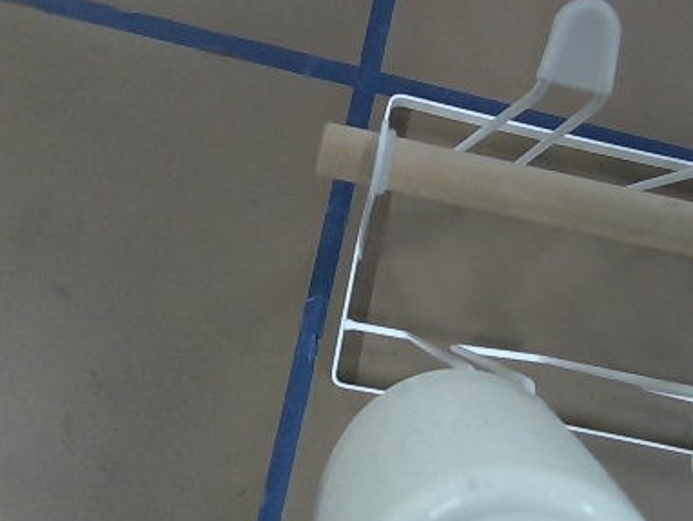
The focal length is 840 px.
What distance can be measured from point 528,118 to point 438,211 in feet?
0.195

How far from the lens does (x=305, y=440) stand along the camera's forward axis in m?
0.370

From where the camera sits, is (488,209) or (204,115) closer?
(488,209)

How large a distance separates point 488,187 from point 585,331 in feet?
0.621

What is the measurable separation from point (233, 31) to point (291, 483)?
0.202 metres

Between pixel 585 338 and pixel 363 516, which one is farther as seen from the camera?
pixel 585 338

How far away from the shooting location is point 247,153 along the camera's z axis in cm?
38.3

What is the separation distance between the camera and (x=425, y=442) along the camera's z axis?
156mm

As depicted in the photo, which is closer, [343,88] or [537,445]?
[537,445]

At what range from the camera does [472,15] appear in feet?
1.273

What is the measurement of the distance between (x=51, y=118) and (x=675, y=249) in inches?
11.12

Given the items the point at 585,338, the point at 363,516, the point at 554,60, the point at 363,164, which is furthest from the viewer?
the point at 585,338

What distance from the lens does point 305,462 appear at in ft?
1.210

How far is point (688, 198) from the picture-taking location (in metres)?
0.376

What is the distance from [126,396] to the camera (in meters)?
0.373

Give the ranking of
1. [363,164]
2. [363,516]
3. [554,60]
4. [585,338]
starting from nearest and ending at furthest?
[363,516] → [363,164] → [554,60] → [585,338]

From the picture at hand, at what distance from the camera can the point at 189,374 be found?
1.225ft

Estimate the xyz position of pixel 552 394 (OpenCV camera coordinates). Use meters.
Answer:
(0.092, 0.060, 0.368)

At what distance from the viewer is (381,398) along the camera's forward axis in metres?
0.201

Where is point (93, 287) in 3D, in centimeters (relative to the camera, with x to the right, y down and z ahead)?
(-10.9, 1.2, 37.8)

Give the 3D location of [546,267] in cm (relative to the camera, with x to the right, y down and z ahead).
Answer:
(9.0, 0.3, 37.5)

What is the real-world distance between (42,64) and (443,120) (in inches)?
6.99

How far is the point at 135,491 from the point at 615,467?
21.1 centimetres
